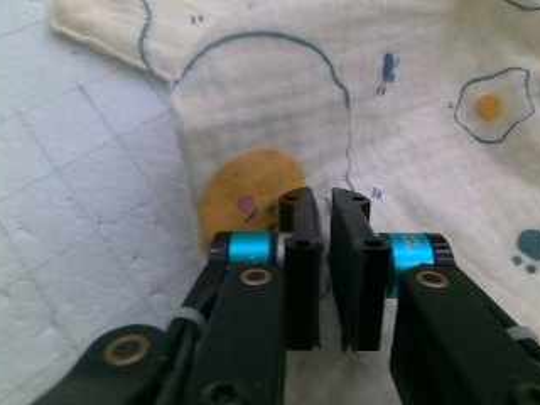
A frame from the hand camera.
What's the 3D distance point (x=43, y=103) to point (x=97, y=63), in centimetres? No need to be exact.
Going straight from point (x=43, y=103) to point (x=97, y=63) covers 2 cm.
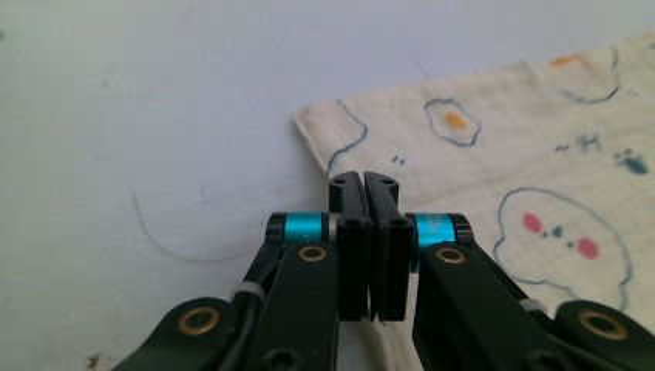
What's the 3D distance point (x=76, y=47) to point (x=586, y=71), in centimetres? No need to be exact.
Going straight from point (x=76, y=47) to point (x=586, y=71) covers 28 cm.
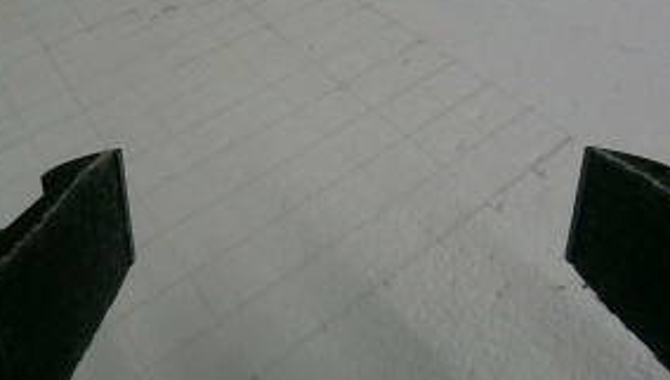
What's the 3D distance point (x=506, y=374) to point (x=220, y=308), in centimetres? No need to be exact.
Going straight from point (x=506, y=374) to point (x=220, y=308) covers 8 cm.
